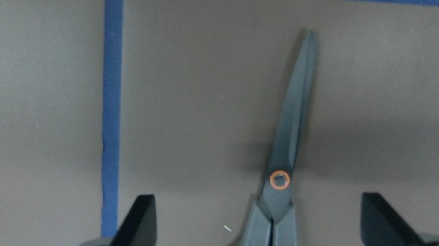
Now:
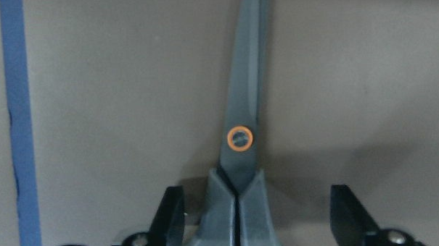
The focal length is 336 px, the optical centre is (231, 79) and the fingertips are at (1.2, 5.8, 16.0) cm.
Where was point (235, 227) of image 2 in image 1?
out of view
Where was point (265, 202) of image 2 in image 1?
[294, 230]
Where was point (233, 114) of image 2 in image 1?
[276, 162]
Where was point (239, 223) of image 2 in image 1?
[272, 243]
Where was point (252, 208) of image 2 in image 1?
[284, 233]
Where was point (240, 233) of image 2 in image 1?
out of view
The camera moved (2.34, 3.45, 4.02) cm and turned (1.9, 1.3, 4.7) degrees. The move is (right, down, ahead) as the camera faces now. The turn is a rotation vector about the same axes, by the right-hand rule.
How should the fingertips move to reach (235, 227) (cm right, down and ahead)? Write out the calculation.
In image 1: out of view, so can't triangulate
Depth: about 14.3 cm
Right of the camera = (x - centre x) * depth / focal length = (235 - 231) * 14.3 / 336 = 0.2 cm
Down from the camera = (y - centre y) * depth / focal length = (227 - 79) * 14.3 / 336 = 6.3 cm
From the fingertips = (right, down, depth) - fingertips = (0.2, 6.3, 14.3) - (1.2, 5.8, 16.0) = (-1.0, 0.5, -1.7) cm
Is that point where the fingertips would close? yes
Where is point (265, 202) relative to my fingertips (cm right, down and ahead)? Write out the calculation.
In image 1: (294, 230)
Lens distortion: small
Corrected for the turn = (294, 230) rotated by (-1.9, -1.3, -4.7) degrees = (300, 237)
Shift in x = 300 - 265 = 35 px
Pixels from centre = 300 - 231 = 69 px
Depth = (focal length * move right - pixels from centre * move ahead) / shift = (336 * 2.34 - 69 * 4.02) / 35 = (786.24 - 277.38) / 35 = 508.86 / 35 = 14.5 cm
Right of the camera = (x - centre x) * depth / focal length = (265 - 231) * 14.5 / 336 = 1.5 cm
Down from the camera = (y - centre y) * depth / focal length = (202 - 79) * 14.5 / 336 = 5.3 cm
From the fingertips = (right, down, depth) - fingertips = (1.5, 5.3, 14.5) - (1.2, 5.8, 16.0) = (0.3, -0.5, -1.5) cm
Is that point where the fingertips would close? yes
